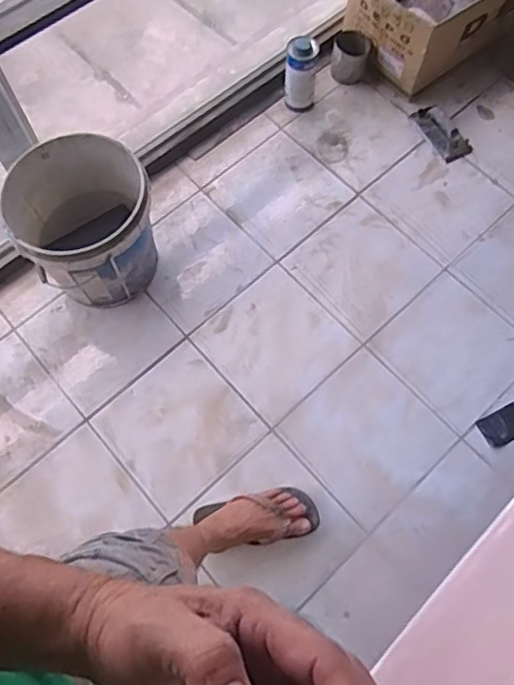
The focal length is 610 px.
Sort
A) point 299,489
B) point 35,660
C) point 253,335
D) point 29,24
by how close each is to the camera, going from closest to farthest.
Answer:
point 35,660 < point 29,24 < point 299,489 < point 253,335

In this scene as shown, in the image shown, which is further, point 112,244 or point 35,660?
point 112,244

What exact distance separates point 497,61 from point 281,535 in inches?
58.94

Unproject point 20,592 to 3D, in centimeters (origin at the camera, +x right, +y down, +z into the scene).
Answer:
(-12.3, 12.9, 32.7)

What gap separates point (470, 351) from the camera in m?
1.436

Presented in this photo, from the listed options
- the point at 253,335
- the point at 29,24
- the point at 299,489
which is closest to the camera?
the point at 29,24

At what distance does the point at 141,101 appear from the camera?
240.9cm

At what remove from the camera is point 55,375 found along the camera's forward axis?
1.470m

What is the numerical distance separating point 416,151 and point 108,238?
0.934m

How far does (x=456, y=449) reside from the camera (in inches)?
54.99

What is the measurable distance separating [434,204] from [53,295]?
40.49 inches

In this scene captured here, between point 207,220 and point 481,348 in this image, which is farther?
point 207,220

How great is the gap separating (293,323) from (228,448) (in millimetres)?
336

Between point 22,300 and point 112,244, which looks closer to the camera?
point 112,244

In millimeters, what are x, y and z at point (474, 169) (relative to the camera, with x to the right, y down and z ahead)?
(599, -476, 1646)

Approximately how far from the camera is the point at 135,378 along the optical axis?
145.1 cm

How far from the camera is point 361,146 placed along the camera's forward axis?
5.486 feet

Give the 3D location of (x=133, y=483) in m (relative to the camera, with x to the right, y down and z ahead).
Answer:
(-0.273, 0.310, 1.373)

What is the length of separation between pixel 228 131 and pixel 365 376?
79.9 centimetres

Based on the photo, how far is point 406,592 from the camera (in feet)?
4.311

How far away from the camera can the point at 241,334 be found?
1486mm

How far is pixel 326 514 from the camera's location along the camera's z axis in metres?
1.346

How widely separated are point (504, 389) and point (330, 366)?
1.319 ft
